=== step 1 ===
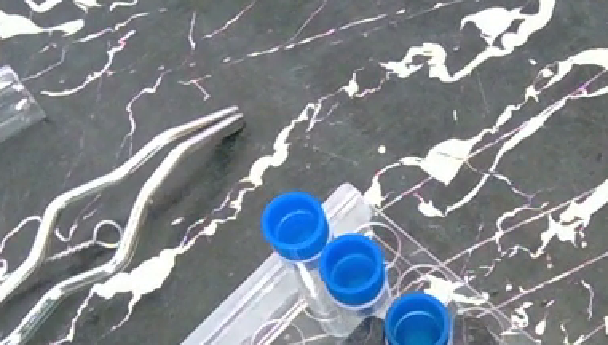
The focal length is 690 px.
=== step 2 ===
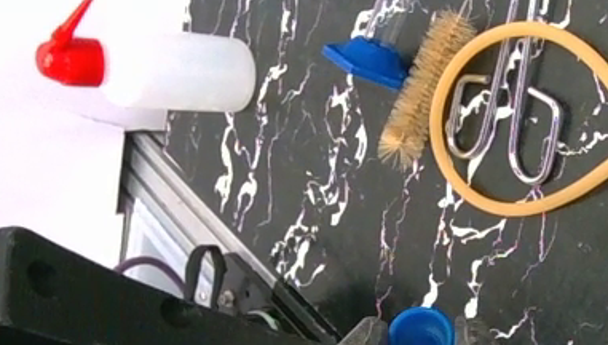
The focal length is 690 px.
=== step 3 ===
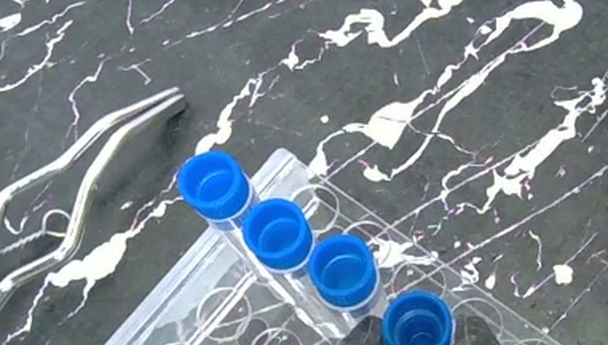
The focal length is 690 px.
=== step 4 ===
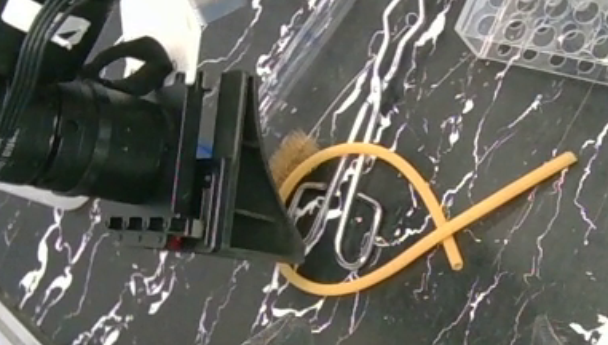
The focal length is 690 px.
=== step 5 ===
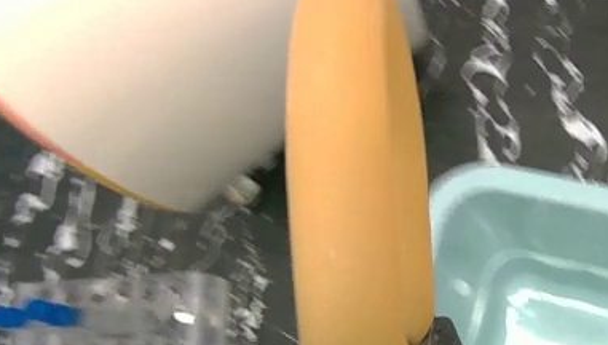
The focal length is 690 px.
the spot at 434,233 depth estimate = 0.282 meters
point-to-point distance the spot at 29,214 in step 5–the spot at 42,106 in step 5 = 0.277 meters
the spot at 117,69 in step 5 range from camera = 0.300 meters
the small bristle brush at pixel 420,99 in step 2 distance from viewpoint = 0.401 meters
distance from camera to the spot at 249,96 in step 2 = 0.589 meters
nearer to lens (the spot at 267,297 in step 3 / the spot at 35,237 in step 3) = The spot at 267,297 in step 3
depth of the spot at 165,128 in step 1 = 0.266 meters
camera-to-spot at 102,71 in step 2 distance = 0.530 meters
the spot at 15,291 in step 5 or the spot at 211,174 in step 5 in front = The spot at 211,174 in step 5
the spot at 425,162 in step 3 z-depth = 0.235 meters
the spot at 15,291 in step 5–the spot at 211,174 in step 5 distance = 0.238 meters
